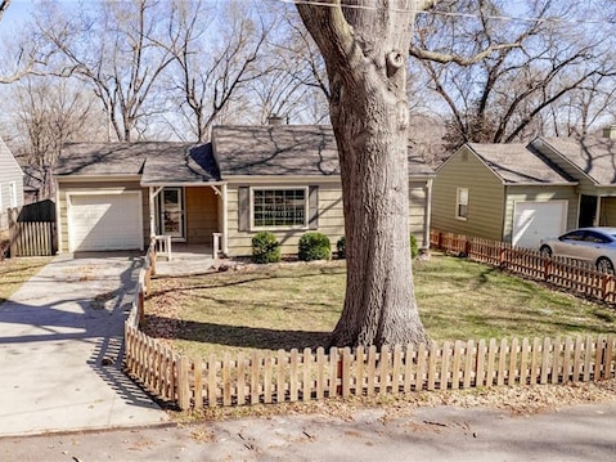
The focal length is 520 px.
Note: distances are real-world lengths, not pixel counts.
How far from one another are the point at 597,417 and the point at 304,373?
12.0ft

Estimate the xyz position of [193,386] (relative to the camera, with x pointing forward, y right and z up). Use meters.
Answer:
(6.46, -1.45, -1.97)

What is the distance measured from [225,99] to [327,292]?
24.8 meters

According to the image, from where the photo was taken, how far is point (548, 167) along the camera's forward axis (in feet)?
69.5

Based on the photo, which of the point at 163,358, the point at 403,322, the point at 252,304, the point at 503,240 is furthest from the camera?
the point at 503,240

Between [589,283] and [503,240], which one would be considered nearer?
[589,283]

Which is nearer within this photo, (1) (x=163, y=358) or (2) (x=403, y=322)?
(1) (x=163, y=358)

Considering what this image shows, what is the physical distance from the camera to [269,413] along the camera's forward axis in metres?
6.38

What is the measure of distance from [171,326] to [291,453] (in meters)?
4.93

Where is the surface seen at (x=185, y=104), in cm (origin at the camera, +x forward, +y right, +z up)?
(3693, -888, 914)

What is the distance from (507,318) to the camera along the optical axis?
10987 millimetres

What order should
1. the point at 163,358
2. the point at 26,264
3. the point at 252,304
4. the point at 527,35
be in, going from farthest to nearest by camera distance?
the point at 527,35, the point at 26,264, the point at 252,304, the point at 163,358

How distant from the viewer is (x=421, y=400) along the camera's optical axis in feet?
22.6

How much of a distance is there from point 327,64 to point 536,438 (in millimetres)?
5563

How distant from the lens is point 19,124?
43.0 m

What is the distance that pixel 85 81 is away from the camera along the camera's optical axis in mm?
32851

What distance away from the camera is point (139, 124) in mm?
38735

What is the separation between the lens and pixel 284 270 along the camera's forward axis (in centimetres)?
1568

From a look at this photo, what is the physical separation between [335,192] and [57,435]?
43.5ft

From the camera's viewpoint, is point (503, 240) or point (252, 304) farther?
point (503, 240)

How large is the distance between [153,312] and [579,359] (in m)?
7.71

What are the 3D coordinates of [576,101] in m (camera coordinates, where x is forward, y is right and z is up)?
(42.51, 21.18, 10.28)

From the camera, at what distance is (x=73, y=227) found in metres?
17.8
